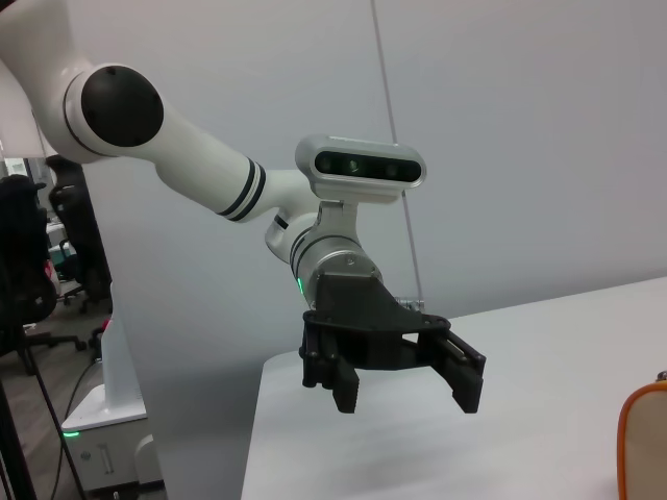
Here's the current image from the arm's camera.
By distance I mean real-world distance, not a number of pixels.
Query: Measure the point at (595, 107) to the point at (53, 343), straight line. Use a full sentence.
Result: The Euclidean distance from the point at (595, 107) to the point at (53, 343) measures 110.2 inches.
Query: Give the 3D distance separating the point at (236, 232) and the point at (252, 266). Use a full sentence.
Result: The point at (236, 232) and the point at (252, 266) are 2.0 inches apart.
Query: Report the depth value at the point at (328, 467). Use a full sentence.
Result: The distance between the lens and the point at (328, 467) is 20.7 inches.
Query: Could you work out the distance between the point at (47, 336) and the point at (203, 166)? Use a full sentence.
Result: Measured point to point, the point at (47, 336) and the point at (203, 166) are 111.8 inches apart.
